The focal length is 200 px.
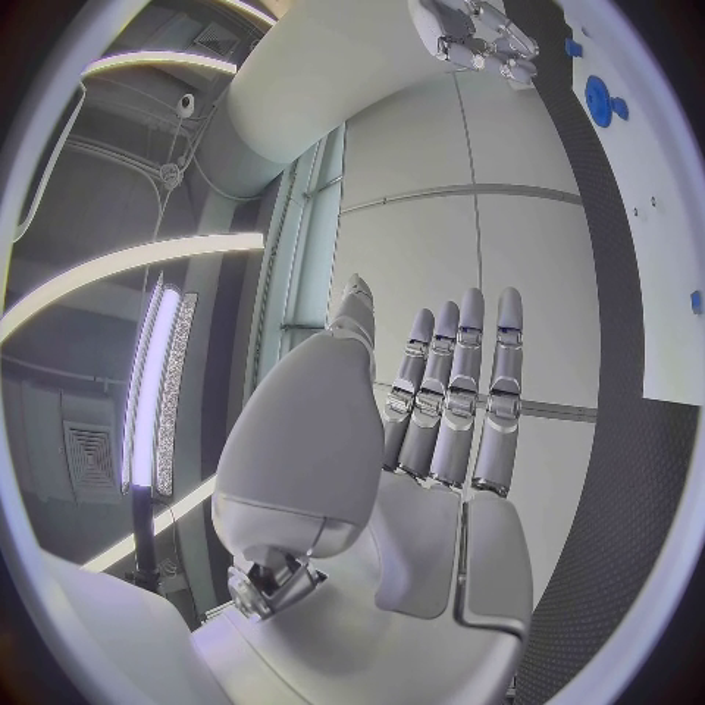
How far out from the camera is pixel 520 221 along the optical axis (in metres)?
0.656

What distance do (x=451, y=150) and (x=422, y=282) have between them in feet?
2.216

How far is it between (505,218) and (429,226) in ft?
1.279

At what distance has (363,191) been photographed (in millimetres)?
1110

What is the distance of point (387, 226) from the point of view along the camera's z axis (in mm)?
1027

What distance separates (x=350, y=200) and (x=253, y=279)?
107.6 cm

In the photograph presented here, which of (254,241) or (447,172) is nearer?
(447,172)

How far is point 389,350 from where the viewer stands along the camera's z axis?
101.0 centimetres

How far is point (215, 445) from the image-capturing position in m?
1.674

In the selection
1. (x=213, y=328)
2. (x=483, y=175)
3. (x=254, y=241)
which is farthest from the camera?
(x=213, y=328)

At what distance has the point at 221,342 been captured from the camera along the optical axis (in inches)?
67.07

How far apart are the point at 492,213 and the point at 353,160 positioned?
97.9 centimetres

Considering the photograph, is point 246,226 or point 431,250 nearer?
point 431,250

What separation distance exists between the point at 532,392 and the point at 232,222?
265.8 cm

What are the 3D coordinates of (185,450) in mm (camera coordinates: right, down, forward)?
(-1736, 765, 1509)

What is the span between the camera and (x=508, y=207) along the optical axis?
2.240 ft

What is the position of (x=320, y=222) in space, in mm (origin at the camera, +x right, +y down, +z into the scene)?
(-347, -1084, 1810)

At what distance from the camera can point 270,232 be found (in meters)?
1.669

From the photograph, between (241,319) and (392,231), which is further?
(241,319)

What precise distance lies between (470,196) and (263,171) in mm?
1726

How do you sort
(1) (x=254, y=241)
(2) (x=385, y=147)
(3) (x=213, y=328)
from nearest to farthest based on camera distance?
(2) (x=385, y=147)
(1) (x=254, y=241)
(3) (x=213, y=328)

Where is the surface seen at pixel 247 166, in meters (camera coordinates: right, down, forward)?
(-0.954, -1.349, 1.299)

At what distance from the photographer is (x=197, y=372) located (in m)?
1.611
